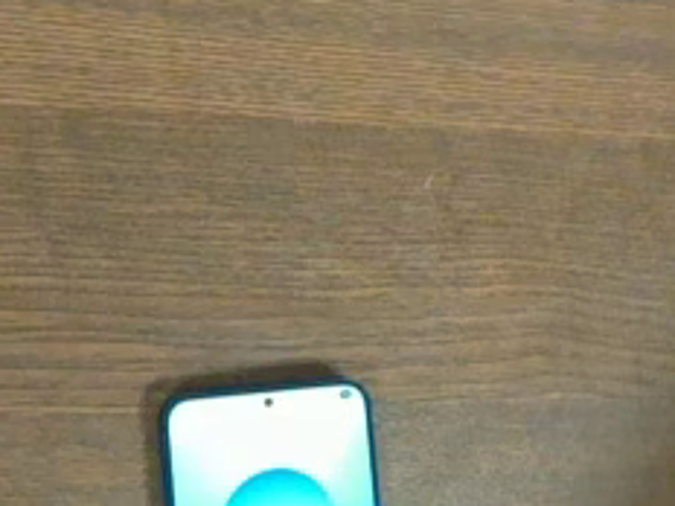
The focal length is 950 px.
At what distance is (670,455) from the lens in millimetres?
401

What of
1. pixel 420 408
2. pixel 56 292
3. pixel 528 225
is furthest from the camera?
pixel 528 225

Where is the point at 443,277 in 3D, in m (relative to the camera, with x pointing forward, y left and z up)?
(0.370, -0.039, -0.010)

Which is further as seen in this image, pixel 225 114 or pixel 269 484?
pixel 225 114

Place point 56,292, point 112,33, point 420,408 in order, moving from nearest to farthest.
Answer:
1. point 56,292
2. point 112,33
3. point 420,408

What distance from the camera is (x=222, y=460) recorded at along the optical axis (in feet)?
1.040

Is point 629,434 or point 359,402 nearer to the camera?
point 359,402

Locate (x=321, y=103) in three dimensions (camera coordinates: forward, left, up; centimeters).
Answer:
(35.9, 0.7, 5.6)

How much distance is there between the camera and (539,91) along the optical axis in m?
0.399

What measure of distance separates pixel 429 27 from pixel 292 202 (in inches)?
3.68

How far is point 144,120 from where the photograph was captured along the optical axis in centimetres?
33.0

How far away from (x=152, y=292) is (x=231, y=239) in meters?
0.035

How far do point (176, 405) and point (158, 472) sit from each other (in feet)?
0.078

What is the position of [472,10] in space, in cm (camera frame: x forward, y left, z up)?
(39.2, -5.2, 9.7)

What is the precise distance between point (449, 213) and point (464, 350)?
2.08 inches

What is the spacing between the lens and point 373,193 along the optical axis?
36.3 centimetres

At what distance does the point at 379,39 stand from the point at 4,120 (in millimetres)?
148

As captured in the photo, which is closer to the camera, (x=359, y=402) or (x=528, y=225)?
(x=359, y=402)

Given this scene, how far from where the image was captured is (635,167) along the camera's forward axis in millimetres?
413

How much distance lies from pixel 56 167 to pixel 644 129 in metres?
0.246

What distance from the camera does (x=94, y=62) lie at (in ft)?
1.067

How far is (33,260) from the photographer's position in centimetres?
30.7

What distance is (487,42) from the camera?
1.287ft
